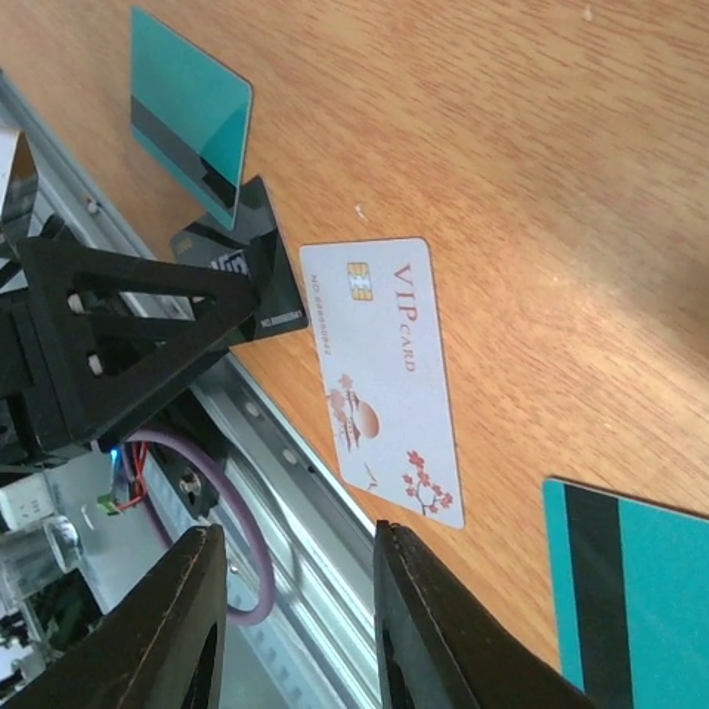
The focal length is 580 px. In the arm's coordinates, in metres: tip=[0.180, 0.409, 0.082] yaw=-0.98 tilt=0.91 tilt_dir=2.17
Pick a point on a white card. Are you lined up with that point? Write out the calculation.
White card: at (370, 288)
Spot straight below the gripper: (545, 413)
Gap right in the image ≈ -0.058 m
Gap up in the image ≈ 0.014 m
Image right, in the arm's axes = (cos(yaw), sin(yaw)) = (cos(-0.98), sin(-0.98)) = (0.557, -0.830)
Image up, in the arm's axes = (-sin(yaw), cos(yaw)) = (0.830, 0.557)
Move = gap right × image right + gap up × image up = -0.058 × (0.557, -0.830) + 0.014 × (0.830, 0.557) = (-0.021, 0.056) m
New position = tip + move = (0.180, 0.409) + (-0.021, 0.056) = (0.159, 0.465) m
Distance to move = √((-0.021)² + 0.056²) = 0.060 m
Lined up (within 0.02 m)? 0.060 ≥ 0.02, so no
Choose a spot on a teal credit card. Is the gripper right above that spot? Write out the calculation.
Teal credit card: at (189, 102)
Spot straight below the gripper: (545, 413)
Gap right in the image ≈ -0.152 m
Gap up in the image ≈ 0.060 m
Image right, in the arm's axes = (cos(yaw), sin(yaw)) = (cos(-0.98), sin(-0.98)) = (0.557, -0.830)
Image up, in the arm's axes = (-sin(yaw), cos(yaw)) = (0.830, 0.557)
Move = gap right × image right + gap up × image up = -0.152 × (0.557, -0.830) + 0.060 × (0.830, 0.557) = (-0.035, 0.160) m
New position = tip + move = (0.180, 0.409) + (-0.035, 0.160) = (0.145, 0.569) m
Distance to move = √((-0.035)² + 0.160²) = 0.164 m
Lined up (within 0.02 m)? 0.164 ≥ 0.02, so no
